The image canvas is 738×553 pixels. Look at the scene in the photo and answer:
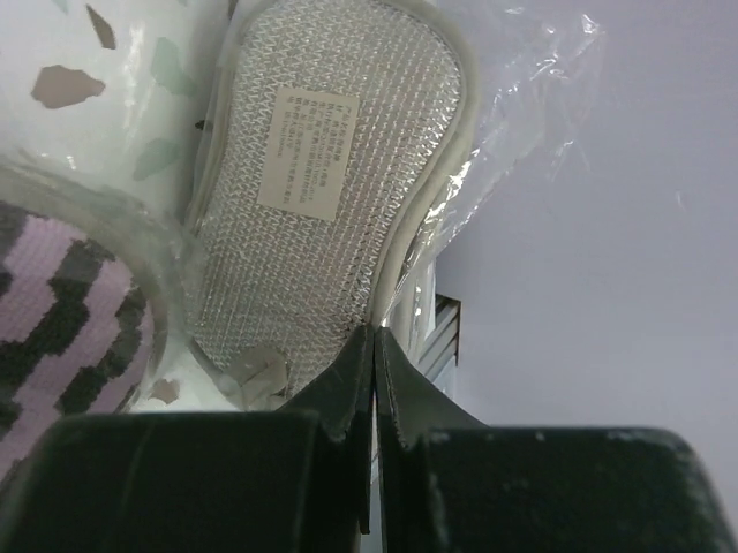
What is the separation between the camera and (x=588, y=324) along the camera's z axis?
40.0 cm

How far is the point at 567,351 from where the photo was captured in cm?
43.2

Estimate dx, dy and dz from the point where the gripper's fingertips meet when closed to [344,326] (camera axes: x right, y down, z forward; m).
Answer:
(-0.010, -0.004, 0.000)

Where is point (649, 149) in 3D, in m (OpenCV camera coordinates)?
(0.179, -0.089, 0.296)

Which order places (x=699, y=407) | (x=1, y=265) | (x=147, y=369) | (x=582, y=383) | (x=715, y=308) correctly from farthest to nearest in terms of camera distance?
(x=582, y=383) → (x=699, y=407) → (x=715, y=308) → (x=147, y=369) → (x=1, y=265)

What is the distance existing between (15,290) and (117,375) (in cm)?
3.7

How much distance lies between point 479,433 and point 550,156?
34.3 cm

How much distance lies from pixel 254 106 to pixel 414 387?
11.3 cm

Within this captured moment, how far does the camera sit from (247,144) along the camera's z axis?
0.155 metres

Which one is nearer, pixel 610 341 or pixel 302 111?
pixel 302 111

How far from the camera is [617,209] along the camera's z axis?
0.329 meters

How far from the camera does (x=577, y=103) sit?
303 mm

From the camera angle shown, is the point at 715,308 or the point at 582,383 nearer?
the point at 715,308

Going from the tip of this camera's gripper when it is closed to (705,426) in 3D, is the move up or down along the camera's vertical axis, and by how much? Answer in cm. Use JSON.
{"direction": "down", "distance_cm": 10.7}

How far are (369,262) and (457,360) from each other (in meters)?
0.409

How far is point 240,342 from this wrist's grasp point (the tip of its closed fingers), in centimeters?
4.9

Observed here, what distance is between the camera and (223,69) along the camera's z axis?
159 mm

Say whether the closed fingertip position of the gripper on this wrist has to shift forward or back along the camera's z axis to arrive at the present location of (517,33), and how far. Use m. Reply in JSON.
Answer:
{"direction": "forward", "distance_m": 0.140}

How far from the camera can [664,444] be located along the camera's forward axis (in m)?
0.033

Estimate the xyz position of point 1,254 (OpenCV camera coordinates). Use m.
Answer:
(-0.078, -0.006, 0.093)

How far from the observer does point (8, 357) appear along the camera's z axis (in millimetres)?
96

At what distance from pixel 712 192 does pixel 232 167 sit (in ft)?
0.973

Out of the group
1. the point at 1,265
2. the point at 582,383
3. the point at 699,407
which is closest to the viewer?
the point at 1,265

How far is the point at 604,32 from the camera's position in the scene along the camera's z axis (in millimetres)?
275

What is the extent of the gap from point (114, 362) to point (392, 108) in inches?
4.34

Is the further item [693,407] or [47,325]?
[693,407]

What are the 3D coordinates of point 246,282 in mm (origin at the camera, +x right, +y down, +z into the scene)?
(-46, 0, 158)
